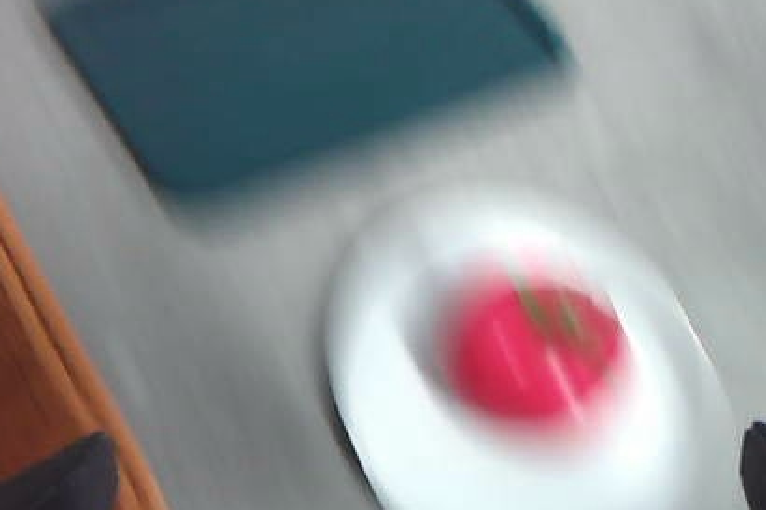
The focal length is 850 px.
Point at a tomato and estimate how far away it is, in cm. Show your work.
Pixel: (537, 348)
Opposite edges: (449, 348), (626, 354)
Size in the image = sqrt((626 - 449)^2 + (354 - 348)^2) = 177 px
Actual size: about 7.9 cm
Depth = focal length * actual size / size in the image = 850 * 7.9 / 177 = 37.9 cm
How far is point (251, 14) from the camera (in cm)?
45.4
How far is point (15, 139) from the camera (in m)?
0.379
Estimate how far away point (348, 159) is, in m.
0.430
